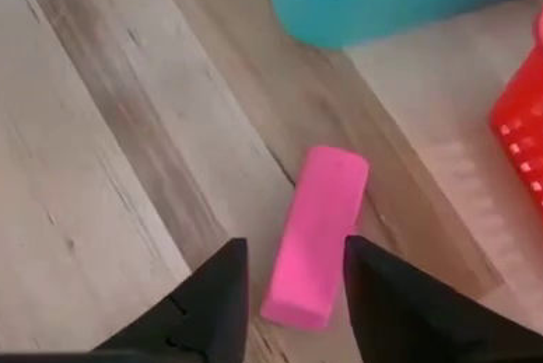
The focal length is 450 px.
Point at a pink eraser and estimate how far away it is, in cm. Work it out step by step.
Position in the image: (316, 234)
Edges: (293, 327), (342, 150)
Span in the image = √((342 − 293)² + (327 − 150)²) = 184 px
Actual span ≈ 5.8 cm
Depth = focal length × actual span ÷ span in the image = 450 × 5.8 ÷ 184 = 14.2 cm
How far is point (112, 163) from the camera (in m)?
0.160
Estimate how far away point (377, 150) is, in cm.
16.1
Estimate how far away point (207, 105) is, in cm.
16.4
